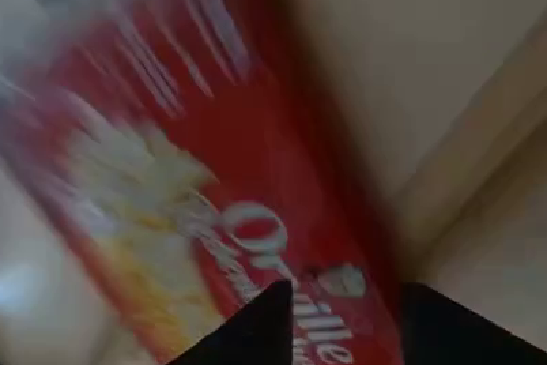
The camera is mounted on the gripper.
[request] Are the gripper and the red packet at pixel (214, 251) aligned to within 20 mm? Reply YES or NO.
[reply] NO
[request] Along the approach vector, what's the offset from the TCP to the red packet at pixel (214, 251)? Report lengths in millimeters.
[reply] Around 15 mm forward.
